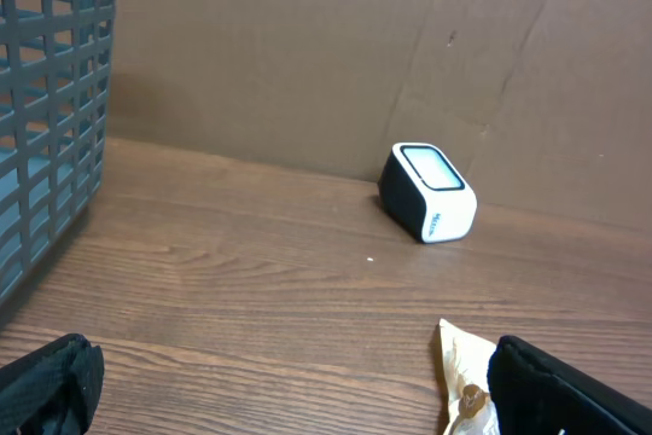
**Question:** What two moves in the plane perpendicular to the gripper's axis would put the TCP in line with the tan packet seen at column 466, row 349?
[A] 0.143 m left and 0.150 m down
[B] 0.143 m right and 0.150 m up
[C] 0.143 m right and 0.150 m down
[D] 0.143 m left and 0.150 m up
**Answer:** C

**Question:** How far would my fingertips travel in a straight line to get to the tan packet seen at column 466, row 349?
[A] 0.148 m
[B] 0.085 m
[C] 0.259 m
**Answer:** C

